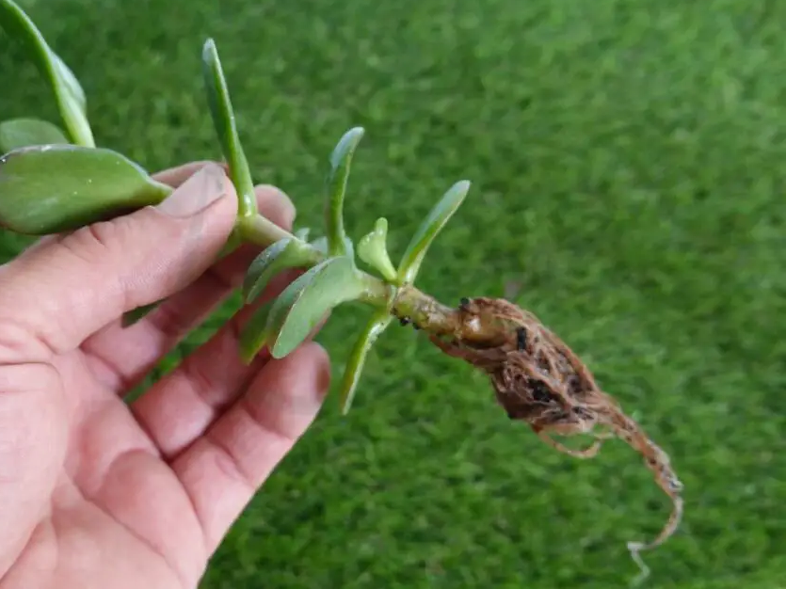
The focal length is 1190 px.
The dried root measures 1.8 cm across.
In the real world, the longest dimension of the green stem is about 7.4 cm.
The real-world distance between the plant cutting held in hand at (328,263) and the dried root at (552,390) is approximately 6.1 cm.
